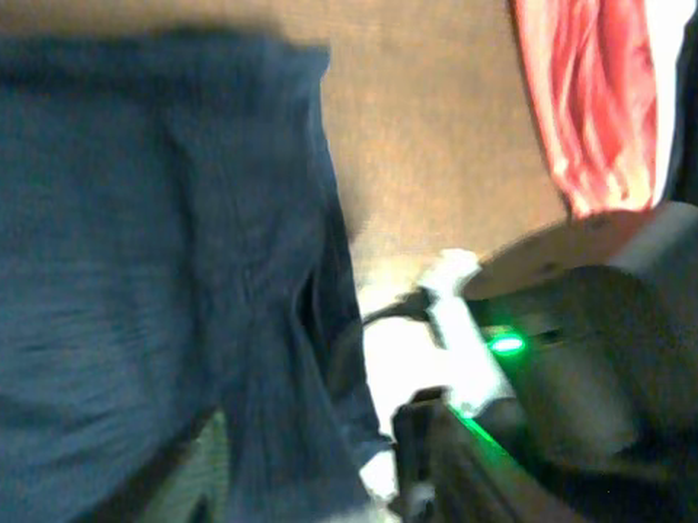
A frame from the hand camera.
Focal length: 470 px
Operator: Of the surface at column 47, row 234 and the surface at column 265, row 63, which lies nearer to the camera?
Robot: Pretty sure it's the surface at column 47, row 234.
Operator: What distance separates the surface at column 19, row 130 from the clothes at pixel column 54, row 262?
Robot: Roughly 6.2 cm in a straight line.
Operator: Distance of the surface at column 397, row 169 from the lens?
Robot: Estimated at 31.8 cm.
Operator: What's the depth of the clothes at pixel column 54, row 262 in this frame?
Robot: Roughly 21.9 cm.
